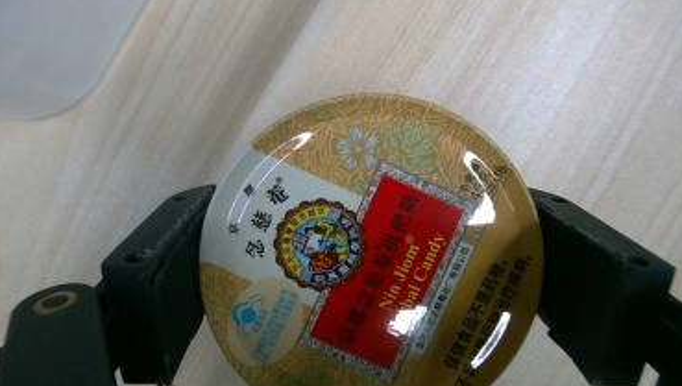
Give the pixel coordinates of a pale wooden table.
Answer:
(601, 74)
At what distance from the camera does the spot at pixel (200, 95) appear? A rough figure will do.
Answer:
12 centimeters
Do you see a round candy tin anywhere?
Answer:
Yep
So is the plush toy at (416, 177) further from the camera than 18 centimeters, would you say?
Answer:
Can't see any plush toy
